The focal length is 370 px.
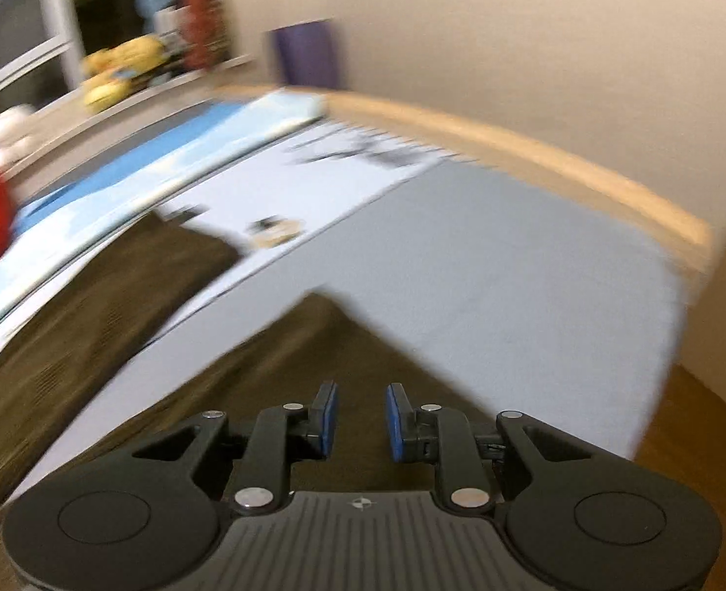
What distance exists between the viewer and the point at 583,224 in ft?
1.200

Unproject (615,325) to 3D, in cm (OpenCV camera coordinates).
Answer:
(22.0, 2.5, 26.4)

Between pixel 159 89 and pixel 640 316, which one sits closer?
pixel 640 316

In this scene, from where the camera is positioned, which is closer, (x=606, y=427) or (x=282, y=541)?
(x=282, y=541)

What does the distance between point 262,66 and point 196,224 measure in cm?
105.7

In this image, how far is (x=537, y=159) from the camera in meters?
0.426

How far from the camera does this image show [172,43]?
104.8cm

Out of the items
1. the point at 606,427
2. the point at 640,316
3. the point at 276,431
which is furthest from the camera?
the point at 640,316

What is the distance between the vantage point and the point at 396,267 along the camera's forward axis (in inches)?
14.14

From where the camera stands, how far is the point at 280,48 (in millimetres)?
1026

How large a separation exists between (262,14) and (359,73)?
49.4 cm

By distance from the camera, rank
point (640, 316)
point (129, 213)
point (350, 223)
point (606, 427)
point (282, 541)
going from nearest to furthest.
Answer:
point (282, 541) < point (606, 427) < point (640, 316) < point (350, 223) < point (129, 213)

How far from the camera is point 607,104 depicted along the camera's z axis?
0.593 meters

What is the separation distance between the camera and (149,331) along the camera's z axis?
33.5 centimetres

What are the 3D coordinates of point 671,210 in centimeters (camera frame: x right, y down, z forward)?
(37.3, -10.6, 31.8)

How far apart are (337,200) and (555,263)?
28.1 centimetres

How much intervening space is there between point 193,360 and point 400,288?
0.202 metres

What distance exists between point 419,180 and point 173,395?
15.60 inches

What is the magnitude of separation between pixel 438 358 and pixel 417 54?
3.223 feet

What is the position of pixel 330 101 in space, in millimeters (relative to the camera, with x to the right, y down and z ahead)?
(-68, -411, 699)

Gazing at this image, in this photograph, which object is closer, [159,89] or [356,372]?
[356,372]

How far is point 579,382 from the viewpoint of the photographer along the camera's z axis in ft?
0.775

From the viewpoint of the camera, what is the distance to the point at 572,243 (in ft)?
1.138
